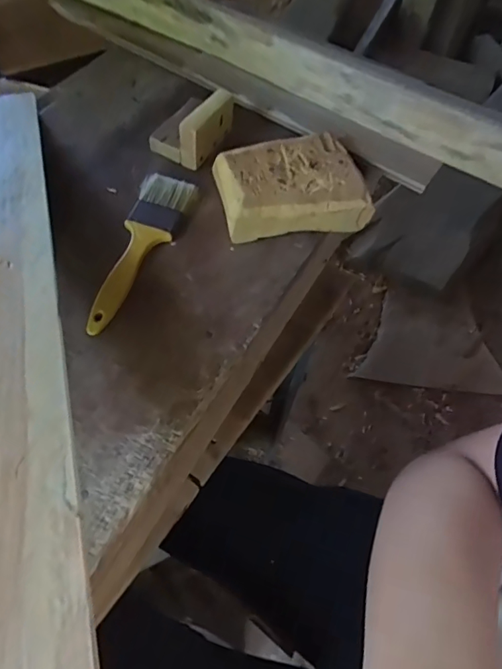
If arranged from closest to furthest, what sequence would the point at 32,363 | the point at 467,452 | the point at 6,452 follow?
the point at 6,452 < the point at 32,363 < the point at 467,452

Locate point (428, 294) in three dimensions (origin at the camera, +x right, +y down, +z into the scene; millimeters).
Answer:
(484, -109, 1344)

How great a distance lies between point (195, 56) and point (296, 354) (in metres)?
0.383

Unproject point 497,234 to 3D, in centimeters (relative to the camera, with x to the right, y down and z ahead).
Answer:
(67.3, -27.3, 134.7)

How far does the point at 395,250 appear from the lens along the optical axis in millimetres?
1343

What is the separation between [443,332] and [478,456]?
996mm

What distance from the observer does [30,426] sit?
11.13 inches

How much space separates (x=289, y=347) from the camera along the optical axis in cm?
52.9

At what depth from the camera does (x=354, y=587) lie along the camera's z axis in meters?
0.639

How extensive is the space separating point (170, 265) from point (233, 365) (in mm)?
115

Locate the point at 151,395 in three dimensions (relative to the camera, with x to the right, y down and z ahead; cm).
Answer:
(-7.6, 4.7, 37.9)

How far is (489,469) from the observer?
0.335 metres

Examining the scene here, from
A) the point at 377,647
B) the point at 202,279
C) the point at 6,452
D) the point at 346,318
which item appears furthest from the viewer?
the point at 346,318

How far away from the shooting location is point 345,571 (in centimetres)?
65.4

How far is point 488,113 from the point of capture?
0.486 m

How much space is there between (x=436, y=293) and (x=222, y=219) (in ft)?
3.409

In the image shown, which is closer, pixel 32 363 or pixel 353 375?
pixel 32 363

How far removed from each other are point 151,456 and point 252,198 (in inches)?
9.32

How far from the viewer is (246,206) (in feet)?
1.427

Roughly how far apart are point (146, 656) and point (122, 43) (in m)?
0.697

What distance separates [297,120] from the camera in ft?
1.787

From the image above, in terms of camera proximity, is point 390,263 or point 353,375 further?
point 390,263
